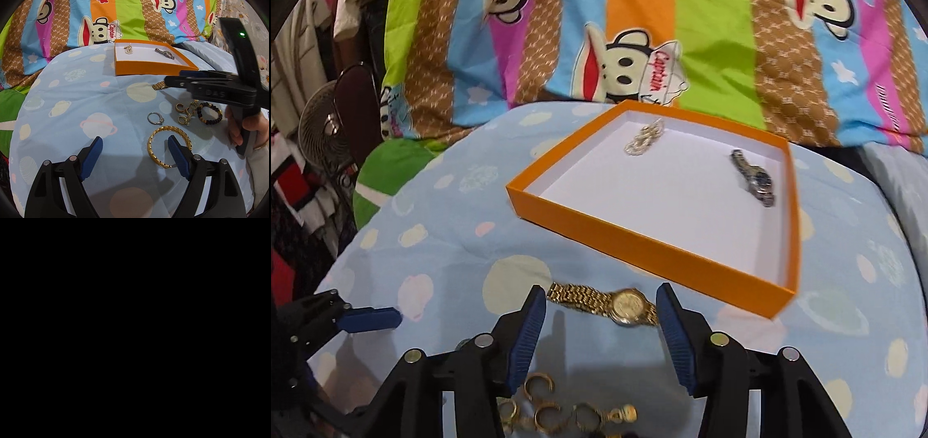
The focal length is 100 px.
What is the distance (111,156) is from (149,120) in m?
0.071

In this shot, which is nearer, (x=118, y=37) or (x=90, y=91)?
(x=90, y=91)

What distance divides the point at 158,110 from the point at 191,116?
0.061 metres

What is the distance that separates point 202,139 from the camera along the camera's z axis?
13.0 cm

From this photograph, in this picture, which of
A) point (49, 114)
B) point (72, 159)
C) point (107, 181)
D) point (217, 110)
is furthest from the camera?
point (217, 110)

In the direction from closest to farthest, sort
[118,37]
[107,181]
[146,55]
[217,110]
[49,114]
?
[107,181], [49,114], [217,110], [146,55], [118,37]

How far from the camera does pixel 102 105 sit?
0.507 ft

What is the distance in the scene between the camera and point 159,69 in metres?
0.207

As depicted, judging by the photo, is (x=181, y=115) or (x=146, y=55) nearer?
(x=181, y=115)

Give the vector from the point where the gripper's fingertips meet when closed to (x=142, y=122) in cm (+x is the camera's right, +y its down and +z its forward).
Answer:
(1.2, -1.6, 1.3)

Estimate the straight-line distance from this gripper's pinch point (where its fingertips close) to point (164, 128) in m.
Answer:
0.043

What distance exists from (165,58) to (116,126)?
27.6cm

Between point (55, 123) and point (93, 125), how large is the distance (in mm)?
66

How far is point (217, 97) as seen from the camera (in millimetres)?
84

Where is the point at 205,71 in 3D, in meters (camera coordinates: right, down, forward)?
(0.135, -0.070, 0.152)

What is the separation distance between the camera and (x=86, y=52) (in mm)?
286

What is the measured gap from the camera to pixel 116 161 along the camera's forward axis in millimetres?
106

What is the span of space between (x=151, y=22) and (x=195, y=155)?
61.8 cm

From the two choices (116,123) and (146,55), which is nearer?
(116,123)

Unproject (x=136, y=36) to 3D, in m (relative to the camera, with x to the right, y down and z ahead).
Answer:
(0.009, -0.372, 0.439)

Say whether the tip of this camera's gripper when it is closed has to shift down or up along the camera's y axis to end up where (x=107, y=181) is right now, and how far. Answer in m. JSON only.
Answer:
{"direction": "down", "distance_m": 0.045}

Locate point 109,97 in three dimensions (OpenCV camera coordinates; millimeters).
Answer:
(-42, -19, 166)

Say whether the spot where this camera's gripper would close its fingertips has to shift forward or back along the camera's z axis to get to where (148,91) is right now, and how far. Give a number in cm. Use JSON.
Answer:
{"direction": "forward", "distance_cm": 5.2}

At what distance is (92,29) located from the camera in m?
0.333

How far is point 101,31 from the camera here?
36.0cm

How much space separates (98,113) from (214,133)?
19.5 cm

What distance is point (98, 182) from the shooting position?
8.8 centimetres
